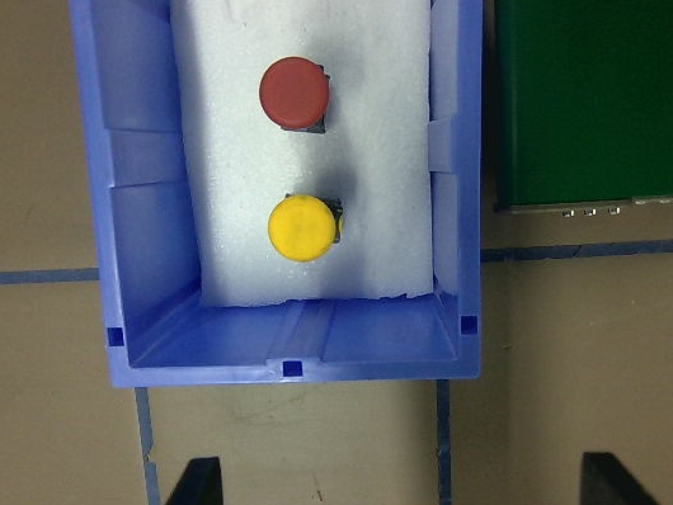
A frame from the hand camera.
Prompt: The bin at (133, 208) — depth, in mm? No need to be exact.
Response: 343

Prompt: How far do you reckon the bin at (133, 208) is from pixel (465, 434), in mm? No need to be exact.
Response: 303

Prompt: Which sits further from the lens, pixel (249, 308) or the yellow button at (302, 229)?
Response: pixel (249, 308)

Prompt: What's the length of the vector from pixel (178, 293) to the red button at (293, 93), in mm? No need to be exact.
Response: 157

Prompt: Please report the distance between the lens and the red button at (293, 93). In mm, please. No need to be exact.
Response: 319

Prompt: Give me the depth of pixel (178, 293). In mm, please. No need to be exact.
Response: 390

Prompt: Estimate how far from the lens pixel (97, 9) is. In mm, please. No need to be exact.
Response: 316

